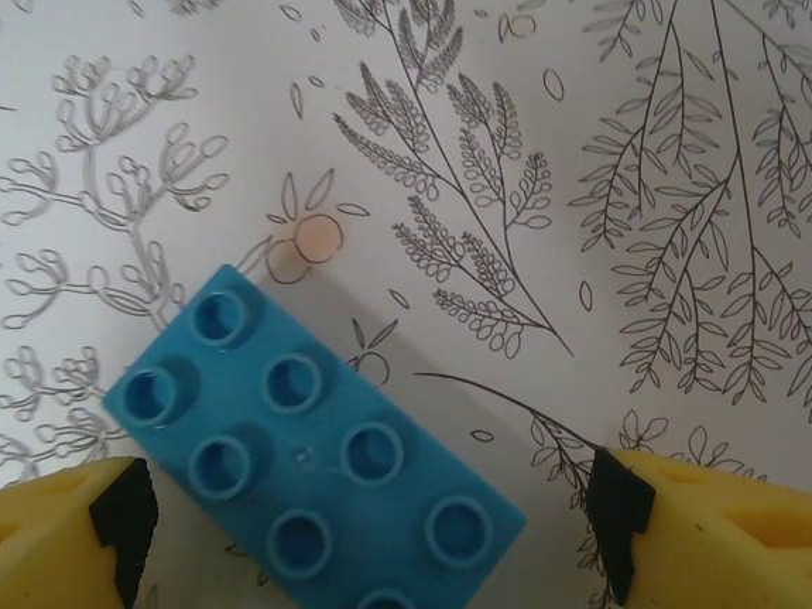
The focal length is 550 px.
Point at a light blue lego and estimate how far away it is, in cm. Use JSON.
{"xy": [311, 474], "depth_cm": 8.4}
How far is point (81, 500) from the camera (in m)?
0.07
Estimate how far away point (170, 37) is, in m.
0.13
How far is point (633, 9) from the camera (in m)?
0.12
